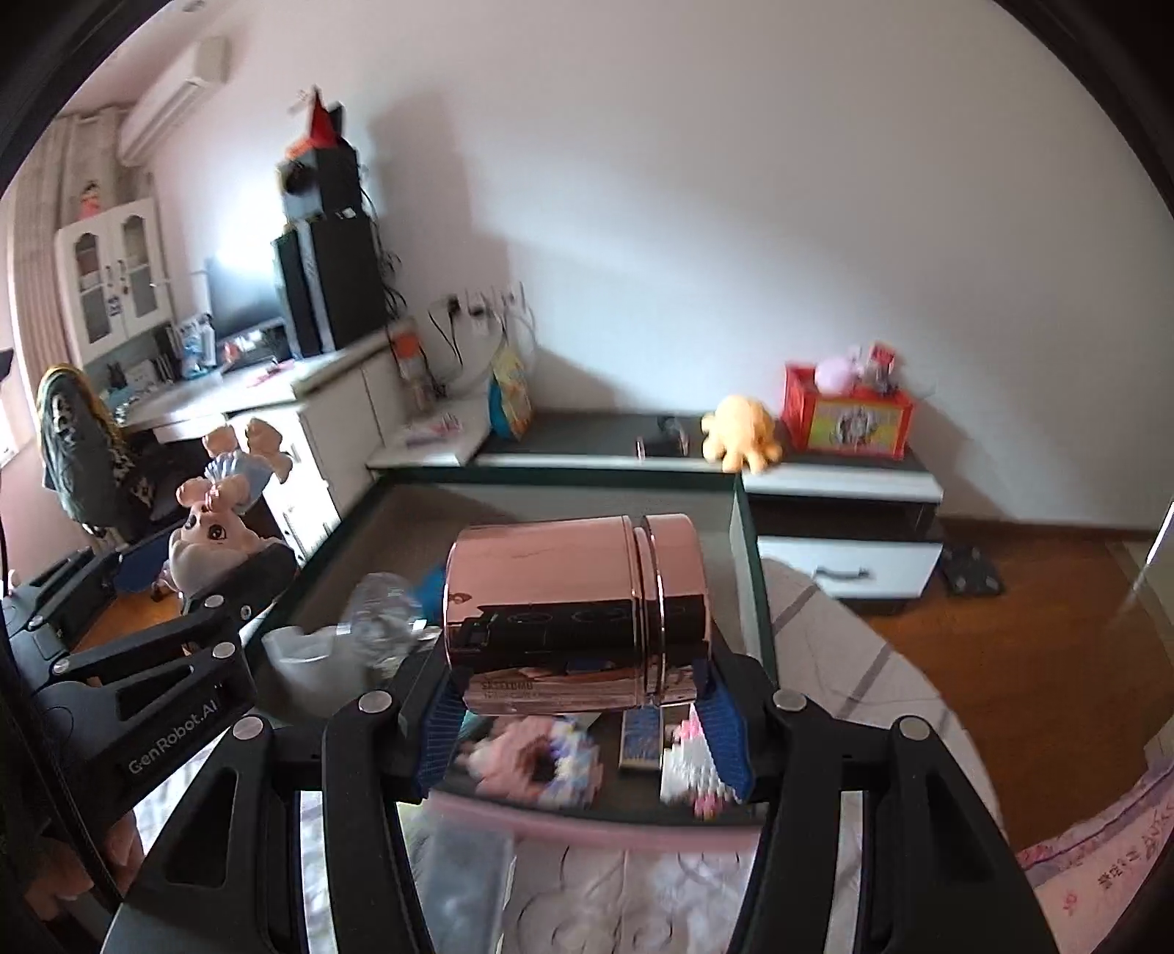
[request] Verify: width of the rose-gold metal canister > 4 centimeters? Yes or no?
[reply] Yes
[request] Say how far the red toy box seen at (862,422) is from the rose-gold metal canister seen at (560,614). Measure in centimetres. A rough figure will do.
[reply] 113 centimeters
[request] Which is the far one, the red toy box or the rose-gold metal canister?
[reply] The red toy box
